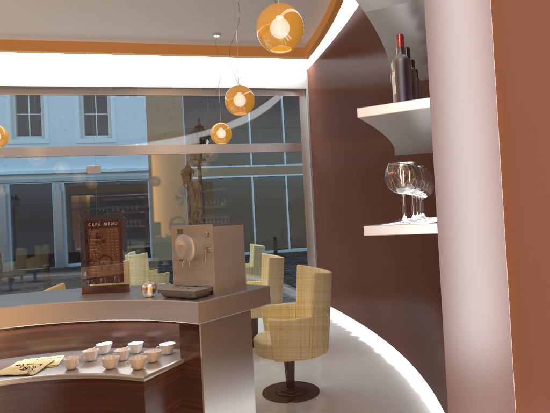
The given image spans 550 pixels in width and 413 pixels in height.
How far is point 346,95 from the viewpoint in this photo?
19.6 ft

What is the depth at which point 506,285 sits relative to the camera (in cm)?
149

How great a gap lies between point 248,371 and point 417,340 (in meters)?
2.02

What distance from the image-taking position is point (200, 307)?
6.95 feet

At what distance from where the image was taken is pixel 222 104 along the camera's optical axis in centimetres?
746

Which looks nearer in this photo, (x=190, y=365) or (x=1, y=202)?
(x=190, y=365)

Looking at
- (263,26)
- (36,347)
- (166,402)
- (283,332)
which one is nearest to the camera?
(166,402)

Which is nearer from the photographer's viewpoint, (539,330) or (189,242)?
(539,330)

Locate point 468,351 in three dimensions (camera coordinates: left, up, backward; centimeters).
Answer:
(-63, -47, -154)

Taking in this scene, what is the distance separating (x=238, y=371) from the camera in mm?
2402

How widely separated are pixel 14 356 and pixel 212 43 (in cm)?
546

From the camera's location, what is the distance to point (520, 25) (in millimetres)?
1870

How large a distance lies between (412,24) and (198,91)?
226 inches

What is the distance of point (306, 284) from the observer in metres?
4.27

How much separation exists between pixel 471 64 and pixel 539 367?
1182 mm

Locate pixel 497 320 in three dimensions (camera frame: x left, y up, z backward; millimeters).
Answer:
(-703, -360, -1504)

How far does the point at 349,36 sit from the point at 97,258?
438 cm

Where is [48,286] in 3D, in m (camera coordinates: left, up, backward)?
(3.26, -1.15, -6.84)

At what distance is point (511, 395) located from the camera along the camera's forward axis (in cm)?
149

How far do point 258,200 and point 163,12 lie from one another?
10.0 ft

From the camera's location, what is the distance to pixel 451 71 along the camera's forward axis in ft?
5.13

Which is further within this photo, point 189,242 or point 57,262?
point 57,262

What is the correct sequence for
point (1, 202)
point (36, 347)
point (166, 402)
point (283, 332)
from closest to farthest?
point (166, 402) → point (36, 347) → point (283, 332) → point (1, 202)
